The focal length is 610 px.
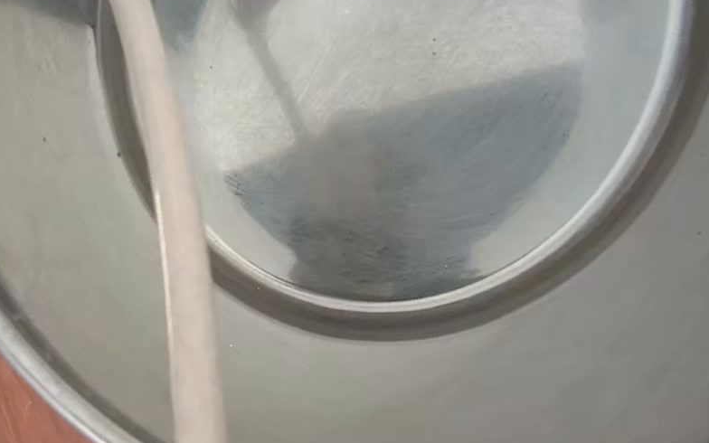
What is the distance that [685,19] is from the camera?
28.4 centimetres

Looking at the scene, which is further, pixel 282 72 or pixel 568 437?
pixel 282 72

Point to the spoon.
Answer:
(180, 237)

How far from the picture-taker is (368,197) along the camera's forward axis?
29.3 centimetres

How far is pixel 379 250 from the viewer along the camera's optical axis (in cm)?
29.7

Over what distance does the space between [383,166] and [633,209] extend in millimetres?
101

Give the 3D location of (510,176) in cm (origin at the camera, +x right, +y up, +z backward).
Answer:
(6.4, 1.7, -29.4)

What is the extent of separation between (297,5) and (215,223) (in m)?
0.101

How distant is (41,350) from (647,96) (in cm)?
25.6

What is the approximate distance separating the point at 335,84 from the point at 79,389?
18.3 cm

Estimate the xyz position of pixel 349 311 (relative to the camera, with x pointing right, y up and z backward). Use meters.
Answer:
(-0.005, -0.042, -0.298)

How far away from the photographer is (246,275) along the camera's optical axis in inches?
11.68

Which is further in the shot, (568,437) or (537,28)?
(537,28)

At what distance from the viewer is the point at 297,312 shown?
29.4cm

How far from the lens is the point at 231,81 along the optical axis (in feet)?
0.939

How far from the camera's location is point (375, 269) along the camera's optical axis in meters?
0.298

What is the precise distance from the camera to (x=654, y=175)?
284 mm
